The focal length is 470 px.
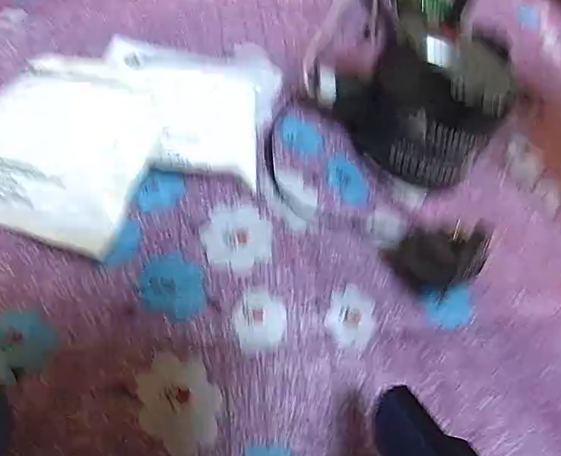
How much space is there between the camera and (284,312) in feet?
0.440

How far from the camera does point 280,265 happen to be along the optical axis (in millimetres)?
143

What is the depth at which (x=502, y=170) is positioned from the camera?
0.678 feet

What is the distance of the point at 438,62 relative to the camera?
0.482ft

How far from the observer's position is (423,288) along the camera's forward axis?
15.3 cm

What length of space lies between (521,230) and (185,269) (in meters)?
0.145

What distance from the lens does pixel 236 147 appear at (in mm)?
164

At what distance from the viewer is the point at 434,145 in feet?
0.557

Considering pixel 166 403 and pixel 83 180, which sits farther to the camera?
pixel 83 180

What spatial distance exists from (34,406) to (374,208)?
0.423 ft

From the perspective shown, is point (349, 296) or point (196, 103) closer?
point (349, 296)

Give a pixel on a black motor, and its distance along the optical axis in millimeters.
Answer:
[428,109], 160 millimeters

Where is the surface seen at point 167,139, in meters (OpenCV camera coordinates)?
(-0.038, -0.031, 0.157)

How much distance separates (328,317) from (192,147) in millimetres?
73

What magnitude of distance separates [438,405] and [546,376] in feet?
0.172

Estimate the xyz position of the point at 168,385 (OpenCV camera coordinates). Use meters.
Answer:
(-0.028, 0.041, 0.113)

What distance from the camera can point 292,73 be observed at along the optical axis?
205 mm

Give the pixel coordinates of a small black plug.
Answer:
(440, 253)

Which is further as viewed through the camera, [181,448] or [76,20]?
[76,20]
